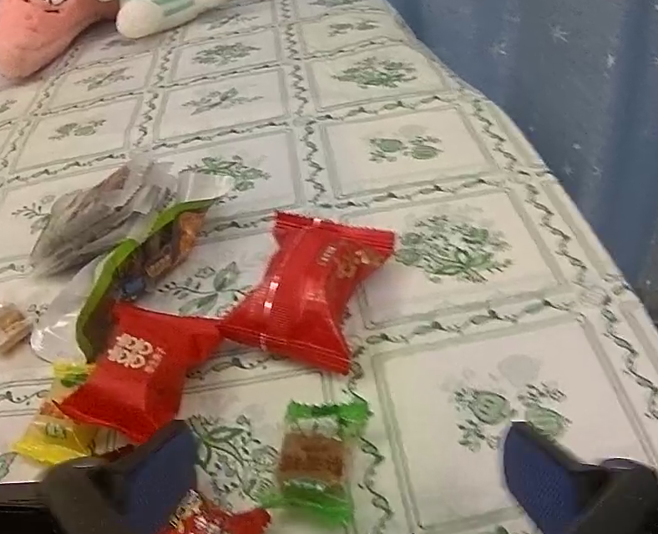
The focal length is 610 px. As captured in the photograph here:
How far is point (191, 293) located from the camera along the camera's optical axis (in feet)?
0.895

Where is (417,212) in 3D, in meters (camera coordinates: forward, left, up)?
(0.295, -0.042, 0.026)

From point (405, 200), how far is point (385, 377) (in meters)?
0.108

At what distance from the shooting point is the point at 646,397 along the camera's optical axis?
0.660 feet

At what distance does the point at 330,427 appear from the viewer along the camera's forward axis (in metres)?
0.196

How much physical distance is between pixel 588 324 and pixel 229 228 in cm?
17.2

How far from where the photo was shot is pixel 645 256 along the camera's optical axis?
40.62 inches

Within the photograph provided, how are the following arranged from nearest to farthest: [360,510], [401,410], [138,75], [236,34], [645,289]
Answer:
[360,510], [401,410], [138,75], [236,34], [645,289]

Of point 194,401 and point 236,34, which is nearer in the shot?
point 194,401

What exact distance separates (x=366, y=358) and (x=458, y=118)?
0.183m

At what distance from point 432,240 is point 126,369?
14.5cm

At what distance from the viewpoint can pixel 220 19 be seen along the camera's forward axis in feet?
1.766

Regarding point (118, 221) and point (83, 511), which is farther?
point (118, 221)

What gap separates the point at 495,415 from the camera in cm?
20.7

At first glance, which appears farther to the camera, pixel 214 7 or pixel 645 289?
pixel 645 289

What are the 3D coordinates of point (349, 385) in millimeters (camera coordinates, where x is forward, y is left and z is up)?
(225, -7, -43)

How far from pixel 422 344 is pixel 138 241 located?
0.409 ft

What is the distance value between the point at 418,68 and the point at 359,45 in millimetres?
59

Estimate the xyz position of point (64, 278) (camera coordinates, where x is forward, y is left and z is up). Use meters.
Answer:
(0.289, 0.130, -0.005)

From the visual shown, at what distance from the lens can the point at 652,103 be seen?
2.659 feet

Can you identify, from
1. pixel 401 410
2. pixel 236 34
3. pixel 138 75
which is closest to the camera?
pixel 401 410

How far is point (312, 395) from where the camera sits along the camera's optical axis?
224 mm

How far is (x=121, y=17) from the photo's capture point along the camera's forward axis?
1.608ft
